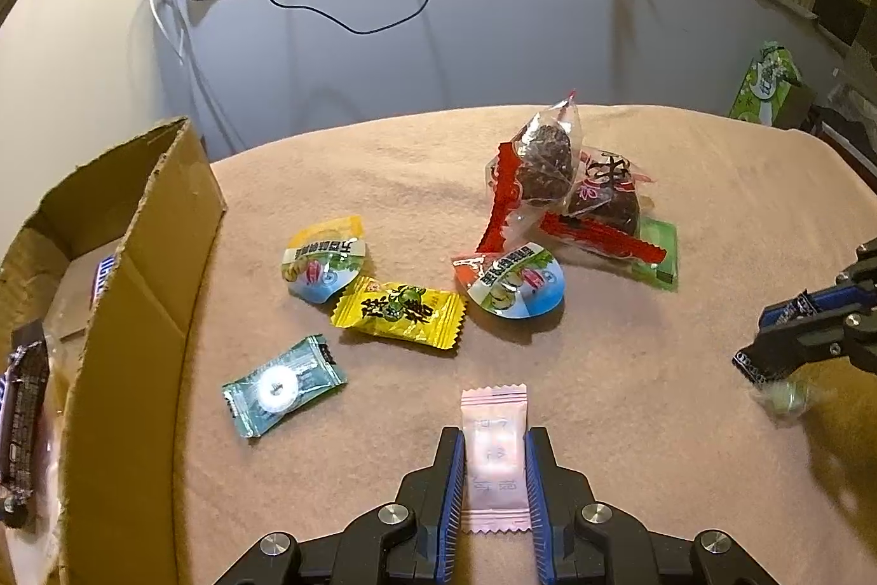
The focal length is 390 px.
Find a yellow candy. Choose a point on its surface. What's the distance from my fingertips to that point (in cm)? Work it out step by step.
Where the fingertips would meet: at (494, 442), depth ~ 13.1 cm
Yellow candy: at (394, 310), depth ~ 14.0 cm
Forward = object depth - fingertip depth = 14.0 - 13.1 = 0.9 cm
Right of the fingertips ~ -3.7 cm
Down from the fingertips ~ -4.6 cm
Total distance = sqrt(forward**2 + right**2 + down**2) = sqrt(0.9**2 + (-3.7)**2 + (-4.6)**2) = 6.0 cm
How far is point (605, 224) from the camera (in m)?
0.155
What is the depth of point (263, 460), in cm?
11.4
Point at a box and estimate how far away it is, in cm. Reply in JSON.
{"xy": [772, 95], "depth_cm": 56.2}
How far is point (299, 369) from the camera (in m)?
0.130
